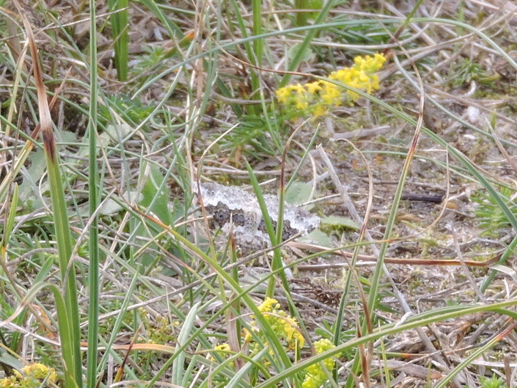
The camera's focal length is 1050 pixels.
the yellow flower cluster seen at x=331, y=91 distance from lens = 9.9 inches
